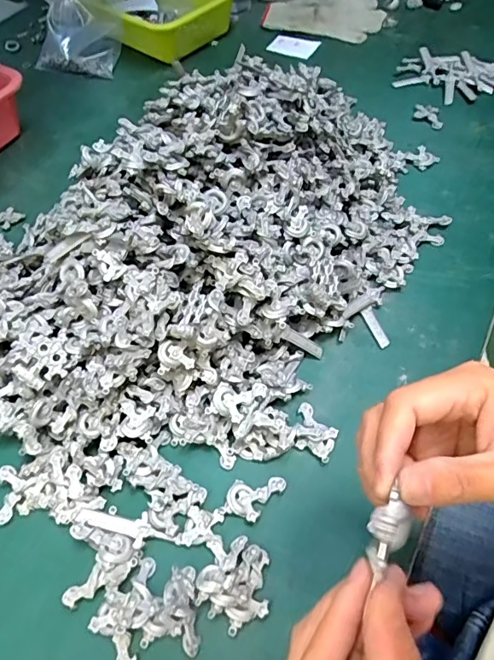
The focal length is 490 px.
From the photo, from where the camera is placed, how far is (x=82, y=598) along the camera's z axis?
0.339m

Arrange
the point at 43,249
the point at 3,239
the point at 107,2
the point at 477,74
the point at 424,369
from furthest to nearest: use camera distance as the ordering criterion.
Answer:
1. the point at 107,2
2. the point at 477,74
3. the point at 3,239
4. the point at 43,249
5. the point at 424,369

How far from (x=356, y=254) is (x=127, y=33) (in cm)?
58.3

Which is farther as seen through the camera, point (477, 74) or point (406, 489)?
point (477, 74)

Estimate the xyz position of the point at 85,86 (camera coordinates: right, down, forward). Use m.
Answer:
(-0.258, -0.389, 0.749)

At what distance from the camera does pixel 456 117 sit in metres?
0.624

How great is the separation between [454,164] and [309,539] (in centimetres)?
44.8

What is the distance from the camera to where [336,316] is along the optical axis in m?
0.435

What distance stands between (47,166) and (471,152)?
1.770ft

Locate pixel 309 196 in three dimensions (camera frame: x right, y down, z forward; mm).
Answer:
(57, -122, 441)

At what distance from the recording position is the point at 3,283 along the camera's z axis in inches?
17.96

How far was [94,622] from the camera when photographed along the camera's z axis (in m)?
0.333

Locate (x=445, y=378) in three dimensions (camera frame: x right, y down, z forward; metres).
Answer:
(0.088, 0.021, 0.218)

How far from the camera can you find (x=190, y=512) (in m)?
0.368

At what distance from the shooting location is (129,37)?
30.26 inches

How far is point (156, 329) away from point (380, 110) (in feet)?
1.506

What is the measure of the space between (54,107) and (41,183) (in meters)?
0.186

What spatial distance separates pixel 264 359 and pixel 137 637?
0.219 m

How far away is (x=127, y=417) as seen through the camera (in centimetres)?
38.8

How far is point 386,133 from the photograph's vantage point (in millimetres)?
627

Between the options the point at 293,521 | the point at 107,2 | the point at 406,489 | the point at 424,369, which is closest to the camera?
the point at 406,489

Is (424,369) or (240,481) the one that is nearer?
(240,481)

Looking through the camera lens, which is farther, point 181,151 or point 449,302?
point 449,302
